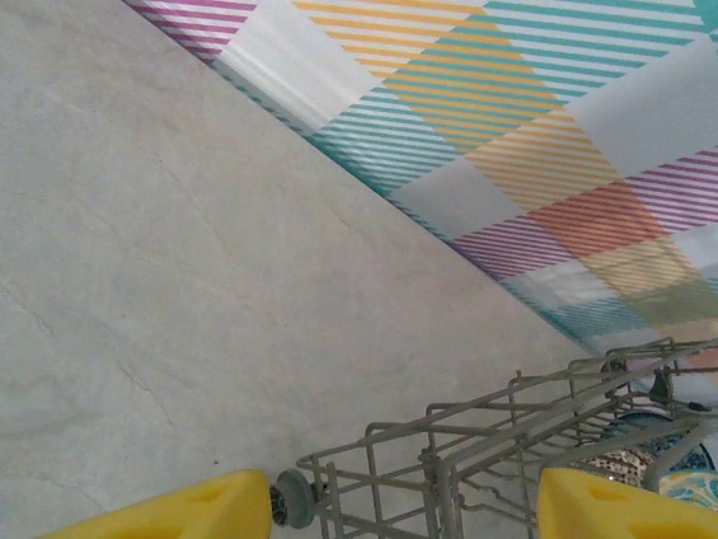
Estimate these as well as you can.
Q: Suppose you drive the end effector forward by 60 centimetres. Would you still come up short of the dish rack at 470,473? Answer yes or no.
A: no
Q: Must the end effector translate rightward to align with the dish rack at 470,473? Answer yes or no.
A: yes
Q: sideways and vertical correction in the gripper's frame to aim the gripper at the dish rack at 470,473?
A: 6.2 centimetres right / 25.0 centimetres down
